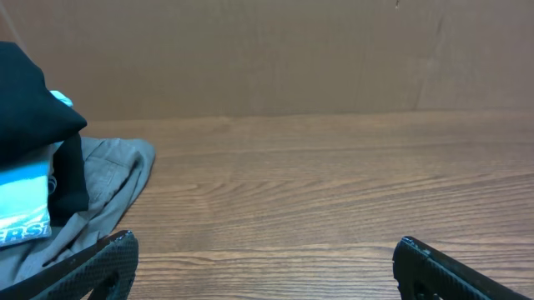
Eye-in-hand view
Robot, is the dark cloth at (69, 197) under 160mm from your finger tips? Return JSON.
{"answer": false}

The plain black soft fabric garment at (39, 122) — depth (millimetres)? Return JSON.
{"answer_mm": 237}

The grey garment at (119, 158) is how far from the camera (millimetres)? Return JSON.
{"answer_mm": 377}

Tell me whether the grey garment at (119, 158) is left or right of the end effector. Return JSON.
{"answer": "left"}

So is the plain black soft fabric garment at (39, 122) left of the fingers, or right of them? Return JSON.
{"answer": "left"}

